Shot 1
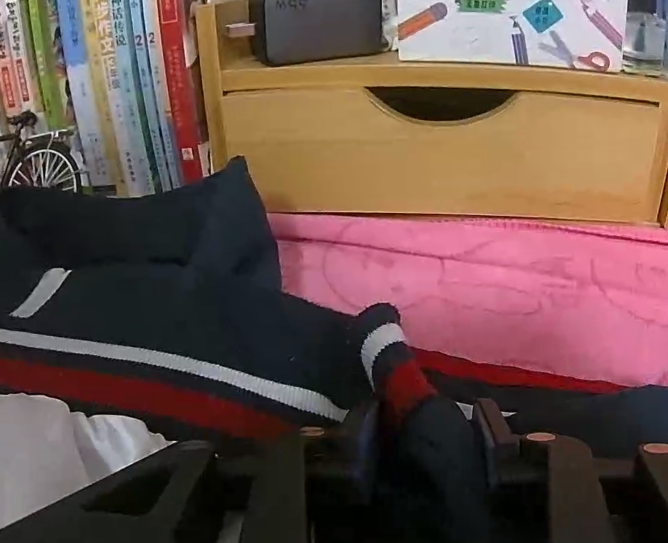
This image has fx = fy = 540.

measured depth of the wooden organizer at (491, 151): 25.6 cm
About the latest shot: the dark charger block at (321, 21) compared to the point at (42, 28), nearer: the dark charger block at (321, 21)
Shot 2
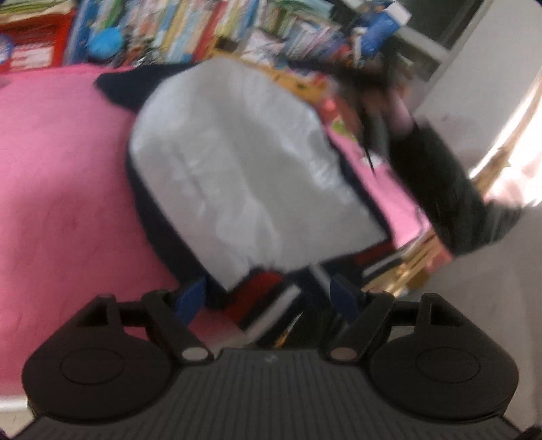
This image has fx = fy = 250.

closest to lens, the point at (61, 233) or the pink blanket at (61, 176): the point at (61, 233)
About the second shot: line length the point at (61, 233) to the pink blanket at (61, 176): 7.7 cm
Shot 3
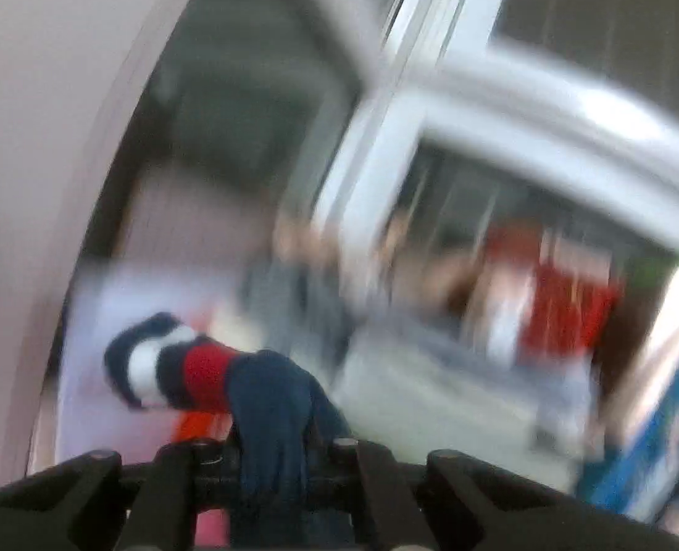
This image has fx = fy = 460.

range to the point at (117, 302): 29.1 cm
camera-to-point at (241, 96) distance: 39.1 cm
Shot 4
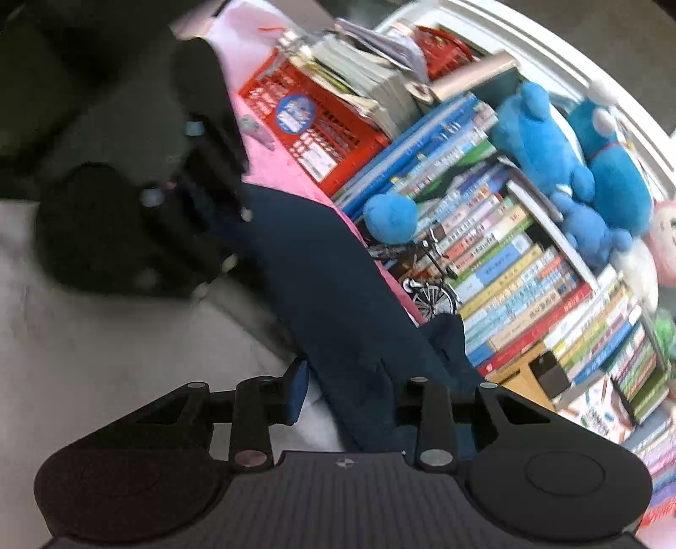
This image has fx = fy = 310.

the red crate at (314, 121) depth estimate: 48.4 cm
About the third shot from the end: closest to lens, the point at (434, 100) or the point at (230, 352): the point at (230, 352)
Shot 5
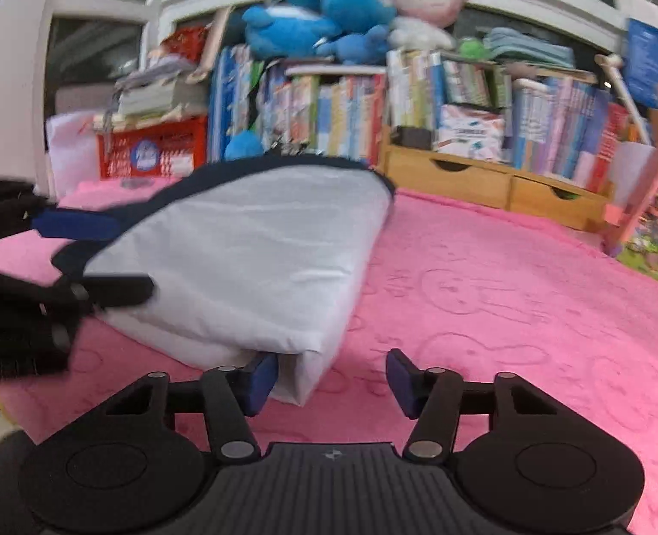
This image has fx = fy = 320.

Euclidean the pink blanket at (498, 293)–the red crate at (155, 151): 73.1 cm
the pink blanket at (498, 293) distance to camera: 25.9 cm
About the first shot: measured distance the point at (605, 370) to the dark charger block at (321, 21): 21.8 cm
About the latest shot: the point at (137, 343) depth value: 17.3 cm
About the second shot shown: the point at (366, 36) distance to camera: 70.5 cm
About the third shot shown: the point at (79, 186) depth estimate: 23.0 cm
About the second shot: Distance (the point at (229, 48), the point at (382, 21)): 59.5 cm
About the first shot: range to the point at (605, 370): 18.1 cm
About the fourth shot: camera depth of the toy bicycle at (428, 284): 44.4 cm
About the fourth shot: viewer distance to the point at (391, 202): 41.8 cm
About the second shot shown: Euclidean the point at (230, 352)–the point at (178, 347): 1.5 cm
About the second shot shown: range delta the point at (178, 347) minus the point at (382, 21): -58.9 cm
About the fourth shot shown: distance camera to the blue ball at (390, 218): 41.7 cm
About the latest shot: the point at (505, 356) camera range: 18.5 cm
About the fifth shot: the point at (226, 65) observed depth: 54.2 cm
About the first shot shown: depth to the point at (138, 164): 34.5 cm
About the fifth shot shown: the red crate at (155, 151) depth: 63.5 cm
